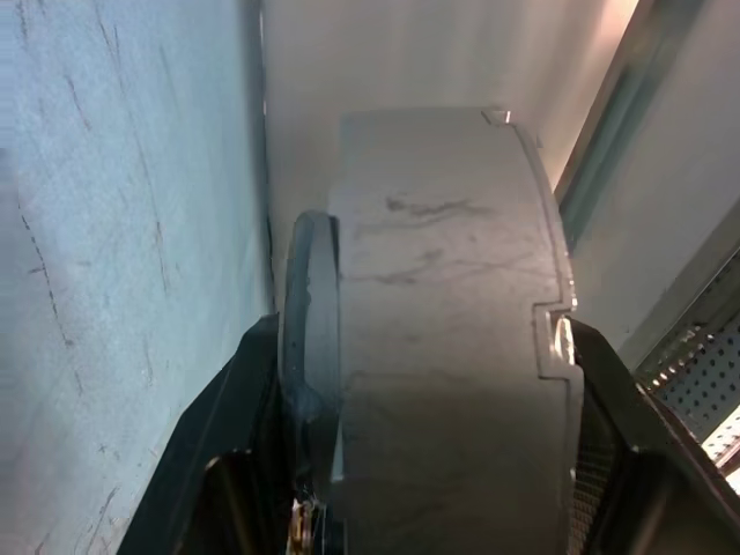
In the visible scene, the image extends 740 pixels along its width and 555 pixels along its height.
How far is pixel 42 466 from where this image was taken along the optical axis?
0.535 feet

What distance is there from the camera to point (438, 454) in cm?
6.1

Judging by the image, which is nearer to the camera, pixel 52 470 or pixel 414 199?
pixel 414 199

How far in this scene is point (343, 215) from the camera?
0.226ft

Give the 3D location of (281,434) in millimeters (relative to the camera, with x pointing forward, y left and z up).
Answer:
(69, 13, -23)

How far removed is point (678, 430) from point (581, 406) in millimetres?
15

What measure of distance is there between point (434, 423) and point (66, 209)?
0.172 meters

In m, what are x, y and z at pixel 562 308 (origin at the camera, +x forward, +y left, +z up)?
(0.065, -0.028, -0.004)

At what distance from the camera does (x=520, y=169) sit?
2.87 inches

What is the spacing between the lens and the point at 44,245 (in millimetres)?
158

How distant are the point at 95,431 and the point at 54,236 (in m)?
0.094

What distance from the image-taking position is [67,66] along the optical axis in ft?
0.552

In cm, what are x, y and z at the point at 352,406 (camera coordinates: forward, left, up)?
(6.2, 0.2, -1.7)

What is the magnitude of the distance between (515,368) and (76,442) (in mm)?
197

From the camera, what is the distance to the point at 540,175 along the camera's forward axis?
74mm

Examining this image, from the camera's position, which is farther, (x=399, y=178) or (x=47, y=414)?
(x=47, y=414)

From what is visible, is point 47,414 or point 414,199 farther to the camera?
point 47,414

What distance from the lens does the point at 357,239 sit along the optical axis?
0.219 ft

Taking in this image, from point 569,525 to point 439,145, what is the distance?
0.198 feet

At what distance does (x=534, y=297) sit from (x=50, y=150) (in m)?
0.173

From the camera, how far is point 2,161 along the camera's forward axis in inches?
5.36
